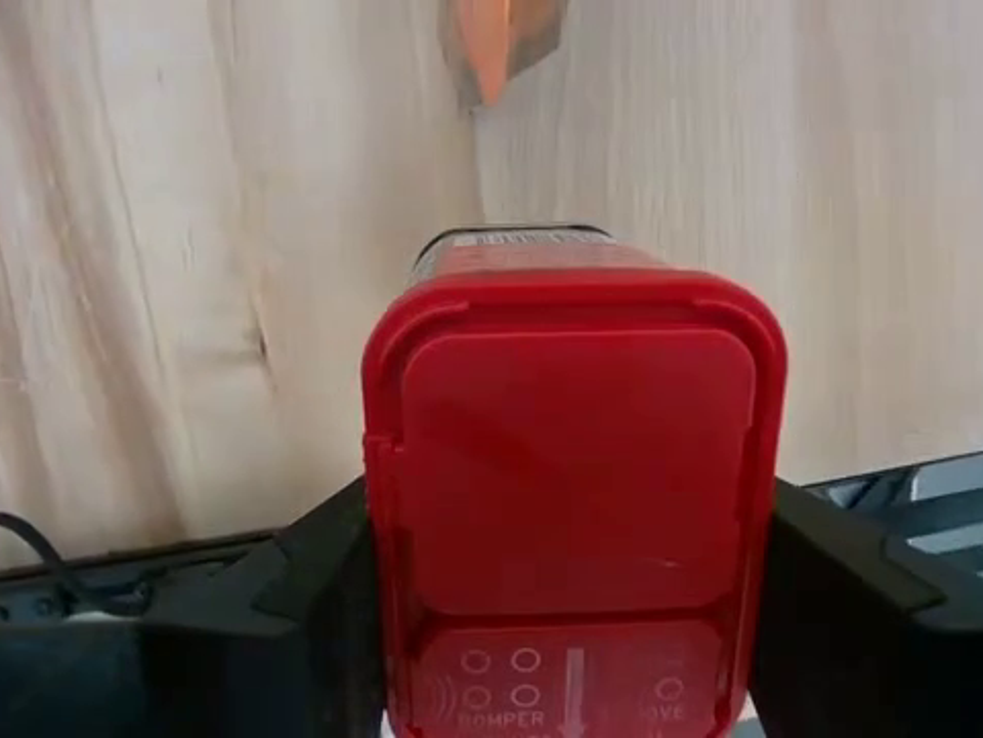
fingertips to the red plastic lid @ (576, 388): 43 mm.
